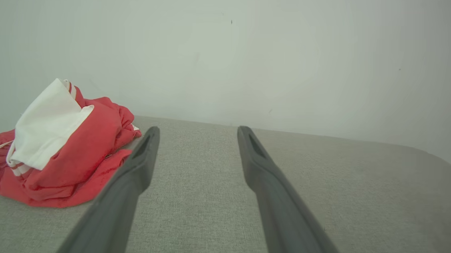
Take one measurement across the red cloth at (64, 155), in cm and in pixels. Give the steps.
Actual size: about 21.9 cm
Edge pixels: (7, 196), (129, 111)
Size in the image = sqrt((129 - 7)^2 + (196 - 111)^2) = 149 px
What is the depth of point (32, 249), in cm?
18.9
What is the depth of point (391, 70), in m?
0.590
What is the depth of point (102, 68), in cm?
59.6
